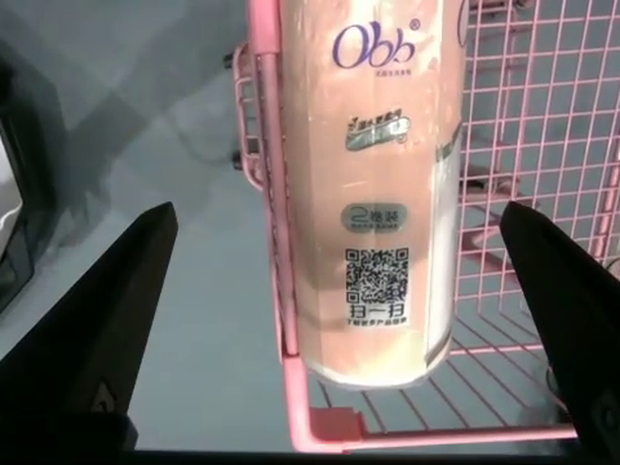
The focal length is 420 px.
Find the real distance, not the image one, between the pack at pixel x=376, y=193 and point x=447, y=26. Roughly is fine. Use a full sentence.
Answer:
Measured in 3D, the distance from the pack at pixel x=376, y=193 to point x=447, y=26 is 69 millimetres.
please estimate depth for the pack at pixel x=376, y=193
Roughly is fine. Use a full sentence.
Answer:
Seen from the camera, the pack at pixel x=376, y=193 lies at a depth of 176 millimetres.
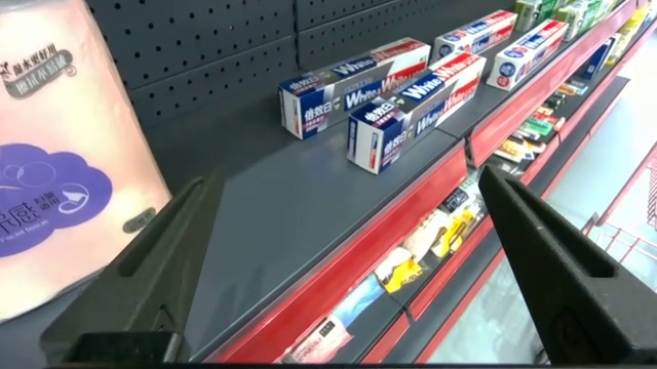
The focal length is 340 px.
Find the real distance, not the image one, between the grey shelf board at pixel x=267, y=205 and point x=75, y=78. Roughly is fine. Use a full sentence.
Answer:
Measured in 3D, the distance from the grey shelf board at pixel x=267, y=205 to point x=75, y=78 is 179 millimetres.
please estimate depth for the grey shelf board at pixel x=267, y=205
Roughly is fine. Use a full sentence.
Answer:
Seen from the camera, the grey shelf board at pixel x=267, y=205 lies at a depth of 331 millimetres.
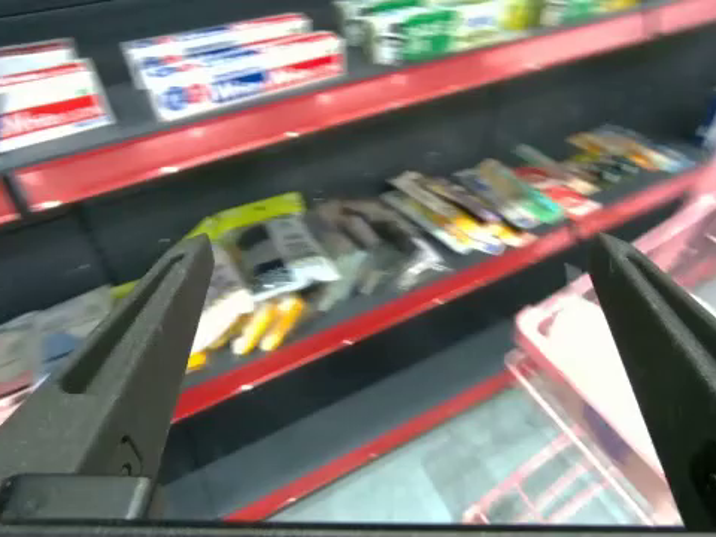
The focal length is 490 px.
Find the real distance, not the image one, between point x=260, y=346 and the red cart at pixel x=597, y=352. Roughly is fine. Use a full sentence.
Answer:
Measured in 3D, the distance from point x=260, y=346 to the red cart at pixel x=597, y=352 is 521 millimetres.
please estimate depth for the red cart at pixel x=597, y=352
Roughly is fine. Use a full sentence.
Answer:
Seen from the camera, the red cart at pixel x=597, y=352 lies at a depth of 511 millimetres.
